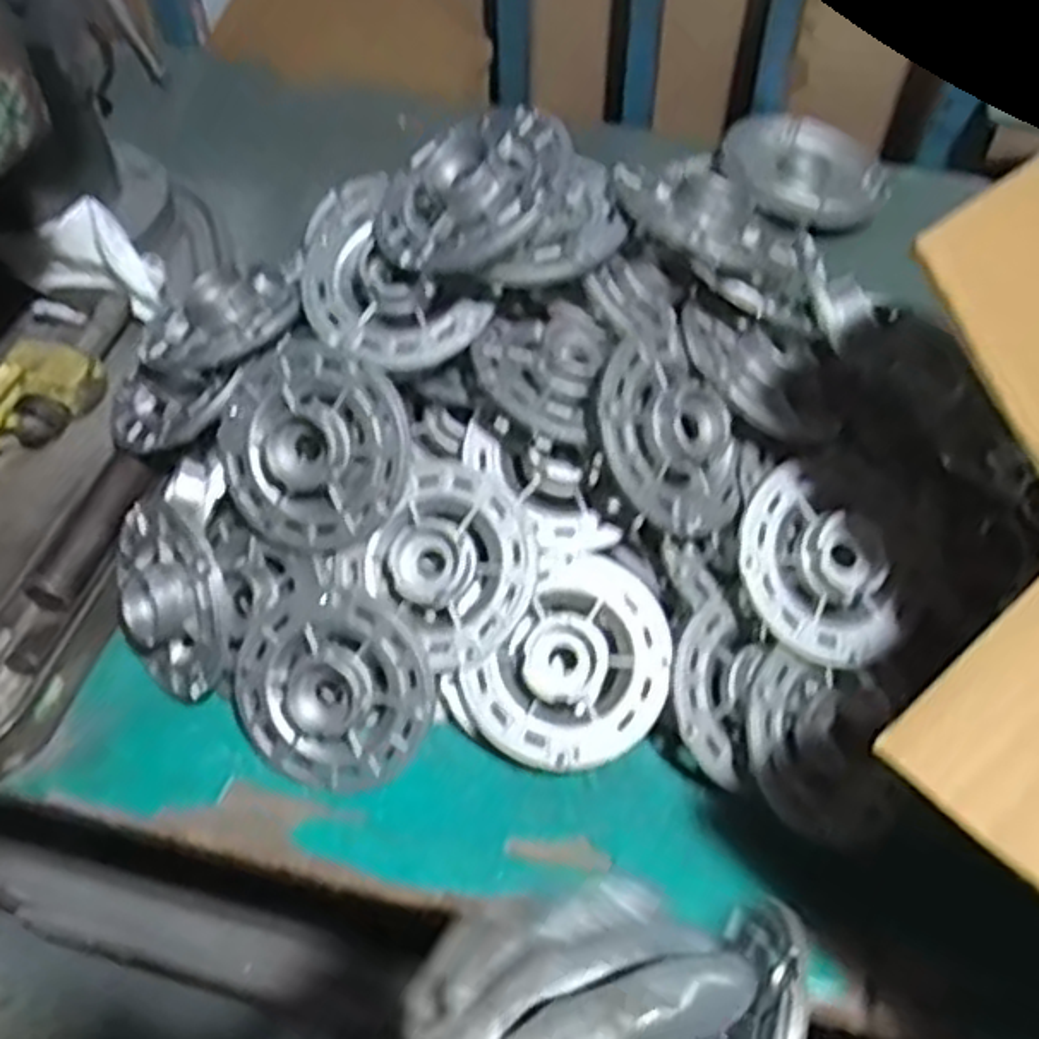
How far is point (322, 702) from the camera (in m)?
0.545
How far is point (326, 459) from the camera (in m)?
0.554
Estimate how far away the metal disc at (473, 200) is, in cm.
54.5
